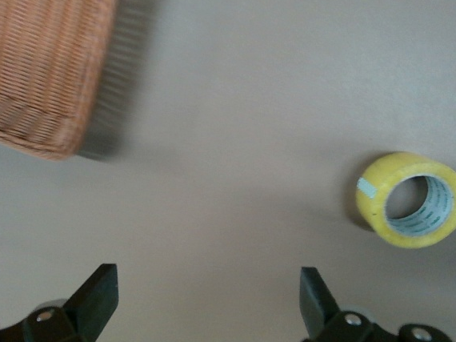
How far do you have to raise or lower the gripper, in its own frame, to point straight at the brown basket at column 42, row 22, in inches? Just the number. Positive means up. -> 8.4
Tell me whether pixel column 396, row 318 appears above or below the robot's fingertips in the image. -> Below.
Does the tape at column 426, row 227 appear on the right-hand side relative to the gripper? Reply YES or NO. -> YES.
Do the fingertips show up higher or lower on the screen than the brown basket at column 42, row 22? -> Lower.
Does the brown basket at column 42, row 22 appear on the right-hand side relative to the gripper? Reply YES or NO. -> NO.
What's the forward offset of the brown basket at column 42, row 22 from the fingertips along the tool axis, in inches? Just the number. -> 8.6
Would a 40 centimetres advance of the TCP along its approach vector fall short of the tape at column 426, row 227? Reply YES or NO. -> NO.
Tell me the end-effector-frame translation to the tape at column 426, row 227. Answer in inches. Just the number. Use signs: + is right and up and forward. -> (9.8, -1.1, 8.0)
